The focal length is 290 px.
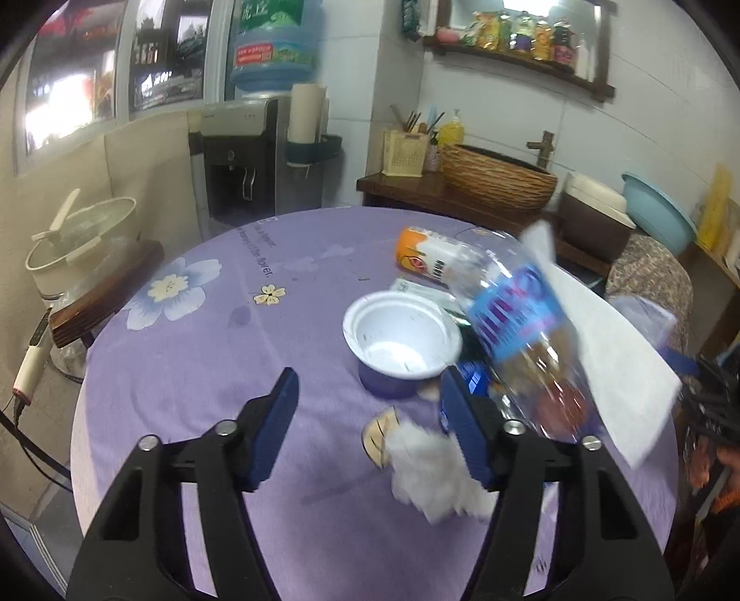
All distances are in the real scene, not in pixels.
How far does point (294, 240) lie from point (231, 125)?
1.703 feet

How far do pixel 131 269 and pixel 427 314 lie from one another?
1.396 ft

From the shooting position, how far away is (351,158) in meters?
0.847

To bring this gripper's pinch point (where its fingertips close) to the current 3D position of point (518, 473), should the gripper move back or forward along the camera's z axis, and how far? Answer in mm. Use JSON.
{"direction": "back", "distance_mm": 75}

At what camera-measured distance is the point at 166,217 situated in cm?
72.6

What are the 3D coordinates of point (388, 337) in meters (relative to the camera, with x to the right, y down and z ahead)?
(0.018, 0.035, 0.265)

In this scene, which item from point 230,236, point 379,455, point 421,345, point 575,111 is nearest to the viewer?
point 379,455

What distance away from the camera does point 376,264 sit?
40.6cm

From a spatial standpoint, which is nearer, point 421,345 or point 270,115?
point 421,345

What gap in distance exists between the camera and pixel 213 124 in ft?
2.110

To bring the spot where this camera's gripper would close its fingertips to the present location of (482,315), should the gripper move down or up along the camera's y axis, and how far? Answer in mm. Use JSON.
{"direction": "up", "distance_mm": 24}

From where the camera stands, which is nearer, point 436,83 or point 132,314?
point 132,314

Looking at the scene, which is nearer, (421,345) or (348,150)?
(421,345)

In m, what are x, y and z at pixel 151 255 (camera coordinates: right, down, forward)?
(-0.359, -0.073, 0.360)

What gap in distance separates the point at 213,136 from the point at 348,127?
0.431 m

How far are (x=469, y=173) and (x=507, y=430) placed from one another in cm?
77.8

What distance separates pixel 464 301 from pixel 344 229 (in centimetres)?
32.7

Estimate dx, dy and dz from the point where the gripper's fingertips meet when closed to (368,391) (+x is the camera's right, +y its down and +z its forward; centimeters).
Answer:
(-0.1, 4.5, 11.0)

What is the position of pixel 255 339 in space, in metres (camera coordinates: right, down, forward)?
(-0.116, 0.040, 0.271)

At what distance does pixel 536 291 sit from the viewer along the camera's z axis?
168 mm

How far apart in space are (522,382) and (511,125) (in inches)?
43.69

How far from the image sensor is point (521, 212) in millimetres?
720

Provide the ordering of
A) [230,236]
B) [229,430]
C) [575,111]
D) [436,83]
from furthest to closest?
[436,83] → [575,111] → [230,236] → [229,430]

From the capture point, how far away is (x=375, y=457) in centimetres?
19.2

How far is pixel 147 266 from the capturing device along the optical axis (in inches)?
13.54

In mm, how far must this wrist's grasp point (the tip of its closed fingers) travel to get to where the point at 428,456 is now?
76

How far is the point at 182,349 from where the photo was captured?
24.5 centimetres
